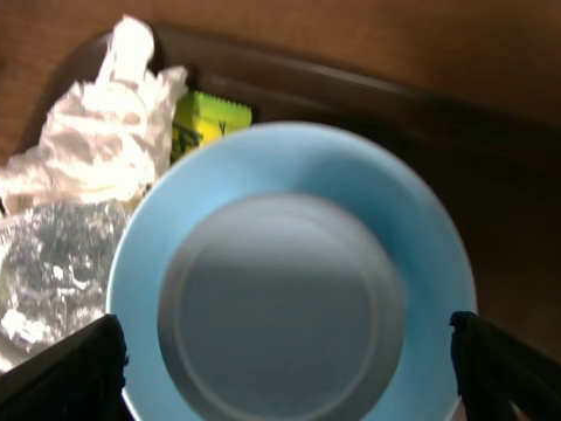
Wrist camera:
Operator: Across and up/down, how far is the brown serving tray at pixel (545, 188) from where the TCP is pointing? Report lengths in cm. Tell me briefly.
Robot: I'd say 11.5 cm right and 1.1 cm up.
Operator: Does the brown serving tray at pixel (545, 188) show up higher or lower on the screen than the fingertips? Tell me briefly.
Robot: The brown serving tray at pixel (545, 188) is higher in the 2D image.
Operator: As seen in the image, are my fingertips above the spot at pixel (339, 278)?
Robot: No.
